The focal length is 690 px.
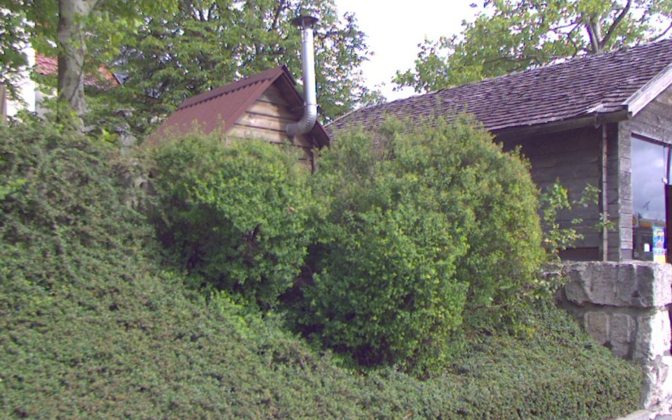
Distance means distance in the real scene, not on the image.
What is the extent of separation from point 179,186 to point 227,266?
559mm

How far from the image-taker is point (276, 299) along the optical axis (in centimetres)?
445

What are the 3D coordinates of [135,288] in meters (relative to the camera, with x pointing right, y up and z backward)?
(-1.09, -0.41, -3.67)

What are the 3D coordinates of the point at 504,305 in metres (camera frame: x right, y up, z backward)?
(1.46, -0.81, -6.13)

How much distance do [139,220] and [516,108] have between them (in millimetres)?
4765

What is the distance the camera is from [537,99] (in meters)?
7.71

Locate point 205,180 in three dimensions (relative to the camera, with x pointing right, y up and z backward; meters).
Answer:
(-0.77, 0.17, -4.03)

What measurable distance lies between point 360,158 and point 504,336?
188cm

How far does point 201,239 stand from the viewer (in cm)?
430

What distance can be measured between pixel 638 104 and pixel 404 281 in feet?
11.0

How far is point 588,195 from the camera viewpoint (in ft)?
19.7

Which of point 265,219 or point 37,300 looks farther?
point 265,219

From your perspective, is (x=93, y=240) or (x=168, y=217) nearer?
(x=93, y=240)

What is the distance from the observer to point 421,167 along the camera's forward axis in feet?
15.2

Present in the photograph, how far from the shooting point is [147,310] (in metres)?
3.62

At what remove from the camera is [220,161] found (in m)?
4.09

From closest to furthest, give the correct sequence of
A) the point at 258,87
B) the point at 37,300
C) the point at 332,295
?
1. the point at 37,300
2. the point at 332,295
3. the point at 258,87

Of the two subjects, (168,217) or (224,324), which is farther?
(168,217)

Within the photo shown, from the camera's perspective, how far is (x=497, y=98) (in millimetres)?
8565

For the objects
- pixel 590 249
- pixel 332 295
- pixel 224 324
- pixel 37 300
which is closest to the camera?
pixel 37 300

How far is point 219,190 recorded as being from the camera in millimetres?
3982

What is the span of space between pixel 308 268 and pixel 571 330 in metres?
2.69

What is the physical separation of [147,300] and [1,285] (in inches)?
30.5
